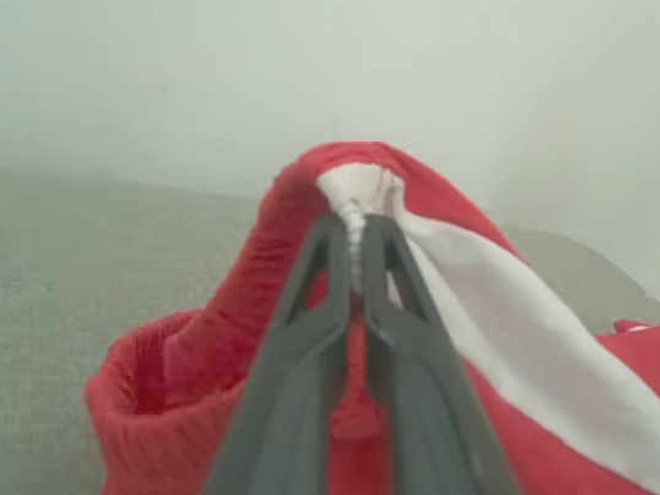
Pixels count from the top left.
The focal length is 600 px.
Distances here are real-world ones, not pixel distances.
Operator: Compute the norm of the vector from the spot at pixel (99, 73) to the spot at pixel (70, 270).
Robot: 274 mm
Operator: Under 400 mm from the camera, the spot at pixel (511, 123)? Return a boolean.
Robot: false
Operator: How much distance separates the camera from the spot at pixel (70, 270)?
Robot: 289 mm
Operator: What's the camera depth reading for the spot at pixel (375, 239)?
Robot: 100 mm
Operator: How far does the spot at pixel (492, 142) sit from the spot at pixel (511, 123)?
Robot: 33 mm
